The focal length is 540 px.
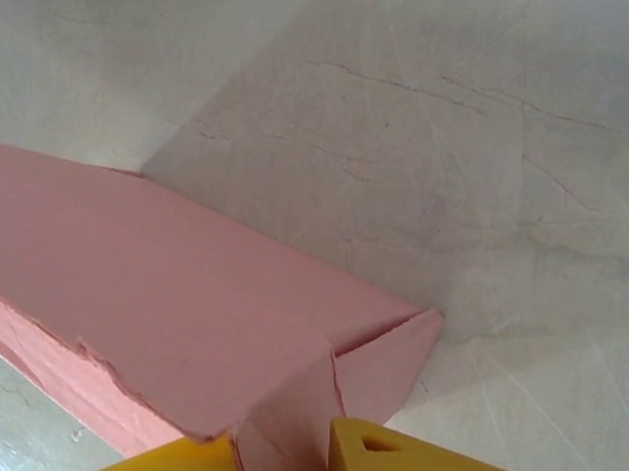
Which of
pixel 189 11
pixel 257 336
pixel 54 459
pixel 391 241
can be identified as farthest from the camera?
pixel 54 459

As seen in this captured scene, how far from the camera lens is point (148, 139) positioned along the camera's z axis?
9.85 inches

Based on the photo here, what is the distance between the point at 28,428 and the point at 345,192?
221 mm

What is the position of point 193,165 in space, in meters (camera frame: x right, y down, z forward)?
(-0.054, -0.031, 0.239)

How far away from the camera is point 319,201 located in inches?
8.44

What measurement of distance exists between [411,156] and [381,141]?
0.013m

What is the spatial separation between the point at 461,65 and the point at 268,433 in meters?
0.156

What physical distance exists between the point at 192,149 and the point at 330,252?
80 mm

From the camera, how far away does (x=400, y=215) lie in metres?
0.201

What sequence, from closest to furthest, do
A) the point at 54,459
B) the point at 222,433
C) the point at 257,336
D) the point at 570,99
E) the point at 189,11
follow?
the point at 222,433 → the point at 257,336 → the point at 570,99 → the point at 189,11 → the point at 54,459

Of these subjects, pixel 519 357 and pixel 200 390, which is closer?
pixel 200 390

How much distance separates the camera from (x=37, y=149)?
0.282m

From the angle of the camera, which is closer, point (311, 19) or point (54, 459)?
point (311, 19)

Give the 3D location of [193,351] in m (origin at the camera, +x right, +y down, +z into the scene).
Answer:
(-0.020, 0.019, 0.087)

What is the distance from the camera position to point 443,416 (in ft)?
0.637

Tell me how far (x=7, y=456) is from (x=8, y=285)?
10.06 inches

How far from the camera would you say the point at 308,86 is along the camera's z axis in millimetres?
217

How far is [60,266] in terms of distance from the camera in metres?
0.105

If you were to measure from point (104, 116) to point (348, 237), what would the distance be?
0.141m

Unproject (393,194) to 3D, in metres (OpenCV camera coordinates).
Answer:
(0.029, -0.015, 0.202)

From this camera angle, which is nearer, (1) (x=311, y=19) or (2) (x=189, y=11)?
(1) (x=311, y=19)

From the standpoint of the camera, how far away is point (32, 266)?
10.4 cm

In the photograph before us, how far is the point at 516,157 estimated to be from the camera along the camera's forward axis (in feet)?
0.609
